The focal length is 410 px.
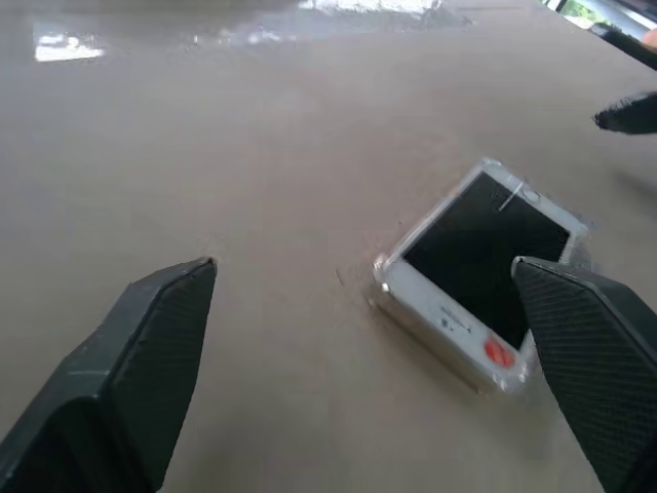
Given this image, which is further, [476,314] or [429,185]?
[429,185]

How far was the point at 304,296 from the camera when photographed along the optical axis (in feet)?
0.426

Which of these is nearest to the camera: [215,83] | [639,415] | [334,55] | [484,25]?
[639,415]

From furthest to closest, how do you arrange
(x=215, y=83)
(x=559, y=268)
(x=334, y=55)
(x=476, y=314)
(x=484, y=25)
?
1. (x=484, y=25)
2. (x=334, y=55)
3. (x=215, y=83)
4. (x=476, y=314)
5. (x=559, y=268)

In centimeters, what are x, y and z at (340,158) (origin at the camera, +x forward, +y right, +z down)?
(18.0, 0.5, -4.0)

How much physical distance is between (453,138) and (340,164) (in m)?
0.080

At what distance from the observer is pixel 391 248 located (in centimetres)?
15.6

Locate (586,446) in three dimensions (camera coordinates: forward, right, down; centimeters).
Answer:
(7.1, 4.6, 3.5)

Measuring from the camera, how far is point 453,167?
204 mm

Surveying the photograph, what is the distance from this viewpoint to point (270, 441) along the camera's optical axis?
85 mm

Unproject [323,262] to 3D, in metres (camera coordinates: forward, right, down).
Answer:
(0.142, -0.002, 0.005)

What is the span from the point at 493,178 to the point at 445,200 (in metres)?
0.040

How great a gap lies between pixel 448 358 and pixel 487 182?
101 mm

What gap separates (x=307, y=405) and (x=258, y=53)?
177 millimetres

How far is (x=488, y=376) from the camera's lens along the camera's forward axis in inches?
5.01

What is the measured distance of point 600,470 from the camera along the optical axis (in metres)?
0.067

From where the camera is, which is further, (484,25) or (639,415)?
(484,25)

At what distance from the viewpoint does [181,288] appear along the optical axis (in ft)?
0.254

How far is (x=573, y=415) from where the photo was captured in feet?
0.245

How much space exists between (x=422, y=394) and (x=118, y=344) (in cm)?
9.1

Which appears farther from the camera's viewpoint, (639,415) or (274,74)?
(274,74)

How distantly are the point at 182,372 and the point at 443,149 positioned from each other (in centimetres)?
17.8

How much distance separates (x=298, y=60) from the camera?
0.712 feet
